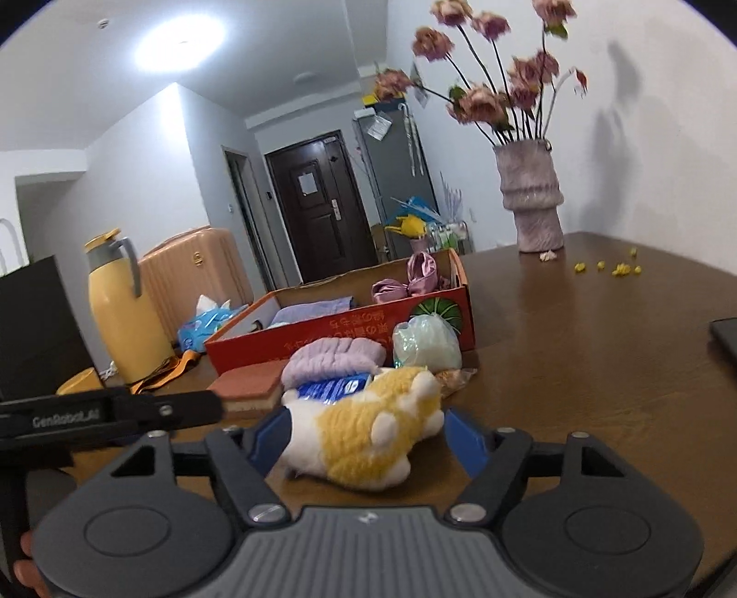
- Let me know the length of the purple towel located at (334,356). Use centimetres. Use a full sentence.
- The span of the purple towel located at (334,356) along its longest direction is 10.6 cm.
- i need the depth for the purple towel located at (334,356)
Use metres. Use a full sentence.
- Relative to the camera, the purple towel located at (334,356) sits at a depth of 0.340 m.
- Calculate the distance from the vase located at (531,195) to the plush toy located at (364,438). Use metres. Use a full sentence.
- The vector from the vase located at (531,195) to the plush toy located at (364,438) has a length of 0.621 m.
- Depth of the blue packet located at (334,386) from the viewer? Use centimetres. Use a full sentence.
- The camera is separated from the blue packet located at (334,386) by 30.9 cm.
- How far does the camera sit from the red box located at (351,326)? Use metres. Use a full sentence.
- Measured from the camera, the red box located at (351,326) is 0.364 m away.
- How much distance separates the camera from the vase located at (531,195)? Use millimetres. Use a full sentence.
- The range from the camera to the vase located at (531,195) is 598 mm.
